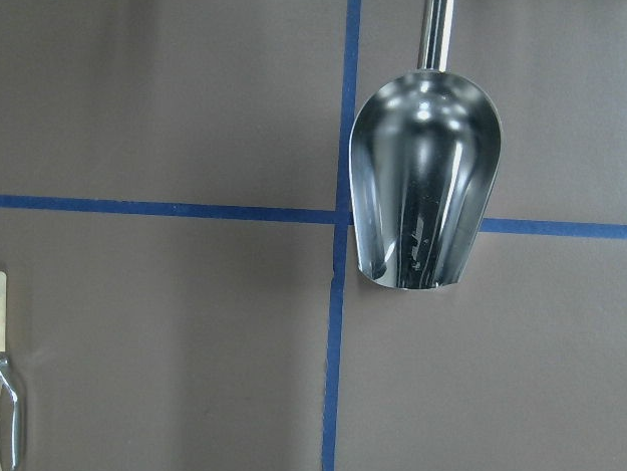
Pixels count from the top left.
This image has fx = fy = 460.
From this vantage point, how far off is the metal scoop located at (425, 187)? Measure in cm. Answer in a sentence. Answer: It's roughly 30.5 cm from the lens.
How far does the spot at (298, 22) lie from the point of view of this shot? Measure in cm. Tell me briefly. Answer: About 34.8 cm.
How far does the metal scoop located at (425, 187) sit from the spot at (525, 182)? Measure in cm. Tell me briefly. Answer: approx 8.5 cm
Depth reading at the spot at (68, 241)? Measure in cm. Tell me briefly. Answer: 36.1 cm, roughly.
